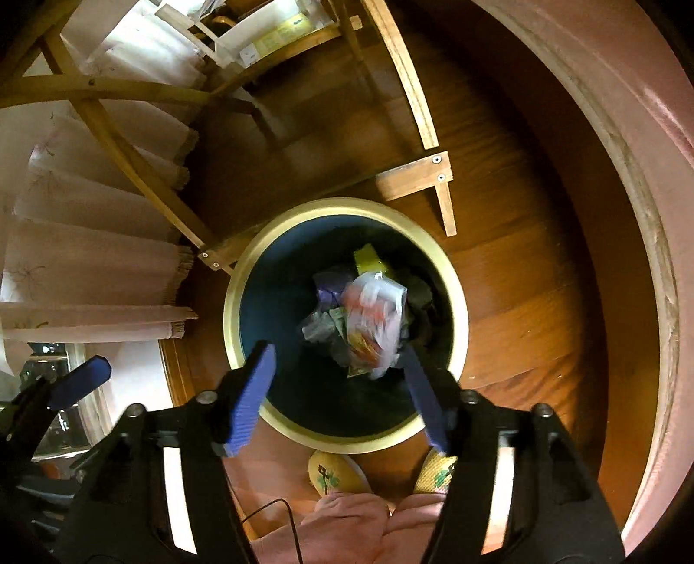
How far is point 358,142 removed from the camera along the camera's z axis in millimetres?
531

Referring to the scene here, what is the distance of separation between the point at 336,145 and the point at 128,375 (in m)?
0.73

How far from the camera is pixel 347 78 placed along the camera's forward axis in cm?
56.2

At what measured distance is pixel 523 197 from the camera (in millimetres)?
387

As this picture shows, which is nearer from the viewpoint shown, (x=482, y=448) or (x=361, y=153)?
(x=482, y=448)

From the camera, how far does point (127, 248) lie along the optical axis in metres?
0.42

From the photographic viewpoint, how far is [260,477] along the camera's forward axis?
528mm

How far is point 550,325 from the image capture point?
35.4 cm

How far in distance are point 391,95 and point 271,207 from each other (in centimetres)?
39.1

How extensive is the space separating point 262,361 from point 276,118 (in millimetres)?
695

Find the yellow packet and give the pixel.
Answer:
(368,259)

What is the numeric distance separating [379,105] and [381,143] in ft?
0.37

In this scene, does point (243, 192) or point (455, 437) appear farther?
point (243, 192)

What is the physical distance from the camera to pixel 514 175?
1.295 feet

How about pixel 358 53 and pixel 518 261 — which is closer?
pixel 518 261

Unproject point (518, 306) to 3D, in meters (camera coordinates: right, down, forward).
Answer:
(0.308, 0.060, 0.380)

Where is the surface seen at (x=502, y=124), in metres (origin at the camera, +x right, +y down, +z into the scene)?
(0.332, -0.298, 0.406)

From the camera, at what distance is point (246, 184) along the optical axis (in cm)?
61.9
